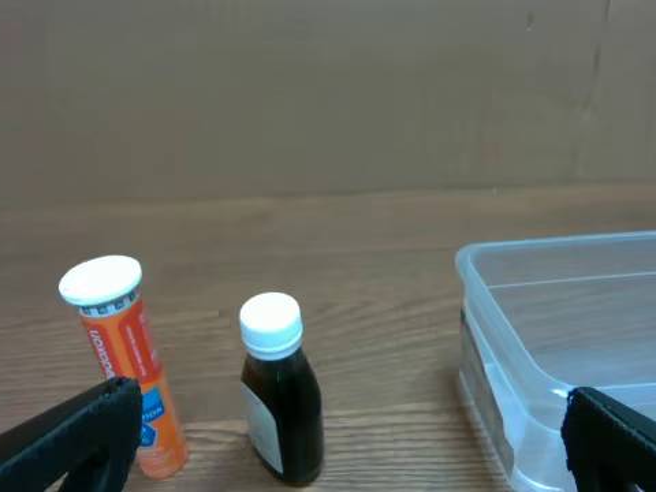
[INFO] estimated depth of the container near (99, 286): 19.5 cm
[INFO] the bottle near (282, 388) from gripper fingertips: 13.4 cm
[INFO] the container near (99, 286) offset left or right: 11.1 cm to the left
